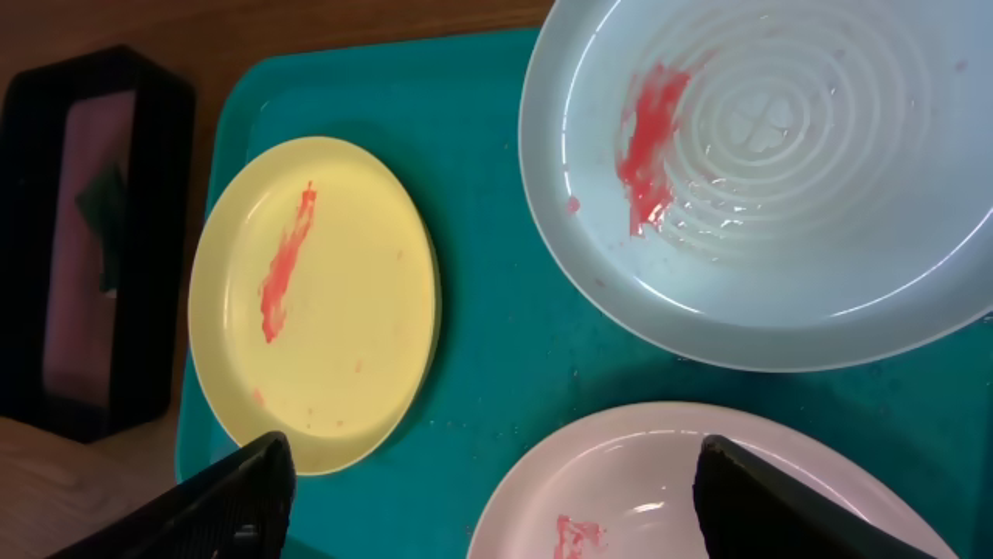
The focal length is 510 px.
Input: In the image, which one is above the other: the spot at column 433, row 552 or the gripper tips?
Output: the gripper tips
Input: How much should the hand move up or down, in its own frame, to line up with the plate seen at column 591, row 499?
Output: down 105mm
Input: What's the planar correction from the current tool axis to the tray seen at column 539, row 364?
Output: right 21mm, down 64mm
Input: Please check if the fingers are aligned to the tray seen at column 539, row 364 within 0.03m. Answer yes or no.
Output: no
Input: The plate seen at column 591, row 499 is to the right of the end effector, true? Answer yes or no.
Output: yes
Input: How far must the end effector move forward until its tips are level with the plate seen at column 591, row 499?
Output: 85mm
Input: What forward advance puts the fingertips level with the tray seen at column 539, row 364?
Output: 127mm
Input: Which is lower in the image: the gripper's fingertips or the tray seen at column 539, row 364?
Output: the gripper's fingertips
